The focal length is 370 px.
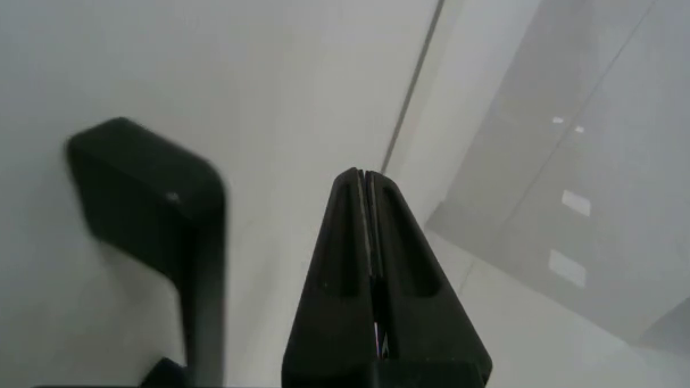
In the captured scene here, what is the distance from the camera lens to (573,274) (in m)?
0.954

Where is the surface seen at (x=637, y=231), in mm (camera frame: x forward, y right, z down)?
(846, 660, 85)

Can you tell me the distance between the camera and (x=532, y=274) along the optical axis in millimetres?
1008

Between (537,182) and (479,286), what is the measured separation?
1.130 feet

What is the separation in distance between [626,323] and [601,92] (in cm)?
58.3

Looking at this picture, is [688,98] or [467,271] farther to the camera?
[467,271]

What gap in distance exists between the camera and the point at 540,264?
98.6 cm

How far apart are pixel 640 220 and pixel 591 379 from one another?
0.399 metres

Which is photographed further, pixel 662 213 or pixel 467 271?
pixel 467 271

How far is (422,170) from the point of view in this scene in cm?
60.8

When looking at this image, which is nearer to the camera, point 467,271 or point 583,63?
point 583,63

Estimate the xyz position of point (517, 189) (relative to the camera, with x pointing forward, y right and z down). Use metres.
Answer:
(0.935, 0.431, -0.011)

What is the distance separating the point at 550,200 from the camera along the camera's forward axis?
90.9cm

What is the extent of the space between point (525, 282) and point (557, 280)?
0.258 ft

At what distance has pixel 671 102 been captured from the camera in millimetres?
731

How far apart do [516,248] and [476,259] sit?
0.384ft

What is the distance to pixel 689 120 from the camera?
2.387 ft

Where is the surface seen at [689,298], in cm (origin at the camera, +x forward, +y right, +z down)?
(84.6, 77.4, 23.5)

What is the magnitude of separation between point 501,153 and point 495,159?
2.4 centimetres

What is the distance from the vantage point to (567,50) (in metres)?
0.773

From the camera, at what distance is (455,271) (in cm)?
106.8
